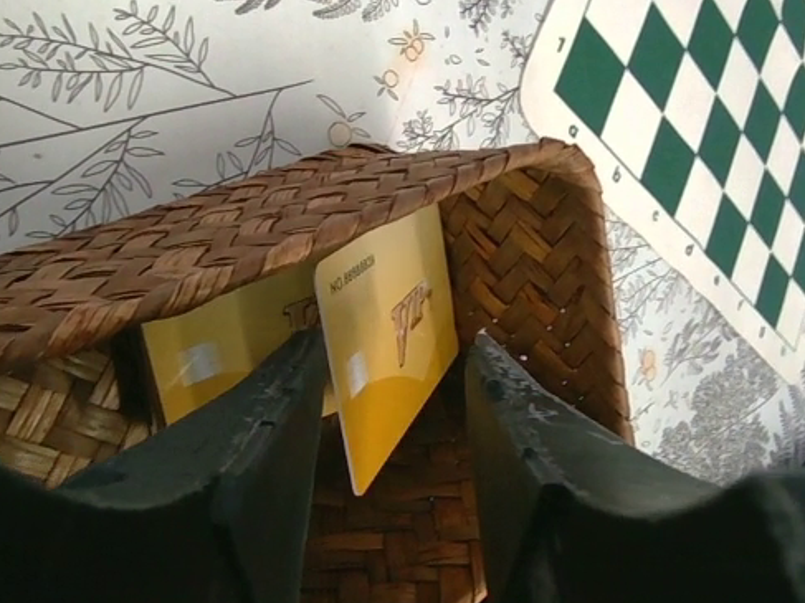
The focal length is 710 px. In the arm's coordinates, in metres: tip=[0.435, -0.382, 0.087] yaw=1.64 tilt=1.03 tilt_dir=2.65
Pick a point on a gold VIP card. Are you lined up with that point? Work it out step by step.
Gold VIP card: at (381, 280)
Going straight down, the gripper lands at: (350, 339)
Error right in the image ≈ 0.015 m
Error up in the image ≈ 0.012 m
Image right, in the arm's axes = (cos(yaw), sin(yaw)) = (cos(1.64), sin(1.64)) = (-0.069, 0.998)
Image up, in the arm's axes = (-sin(yaw), cos(yaw)) = (-0.998, -0.069)
Move = error right * image right + error up * image up = 0.015 * (-0.069, 0.998) + 0.012 * (-0.998, -0.069) = (-0.013, 0.014) m
Goal = tip + move = (0.435, -0.382) + (-0.013, 0.014) = (0.422, -0.368) m
Distance to move = sqrt((-0.013)^2 + 0.014^2) = 0.019 m
Lined up (within 0.02 m)? 0.019 < 0.02, so yes
